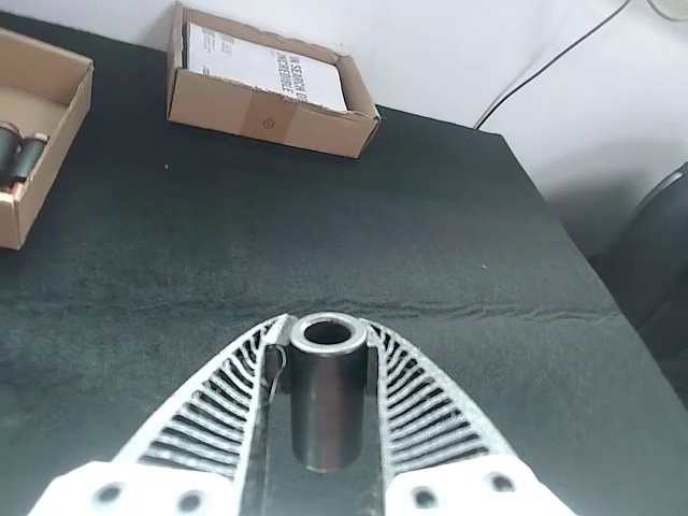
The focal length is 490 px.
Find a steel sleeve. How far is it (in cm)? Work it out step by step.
Pixel: (325, 398)
Opposite edges: (326, 313), (326, 471)
Apparent size = 471 - 313 = 158 px
Physical size ~ 4.1 cm
Distance = focal length * physical size / apparent size = 490 * 4.1 / 158 = 12.7 cm
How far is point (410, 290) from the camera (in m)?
0.414
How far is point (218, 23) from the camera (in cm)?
46.6
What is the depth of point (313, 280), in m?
0.377
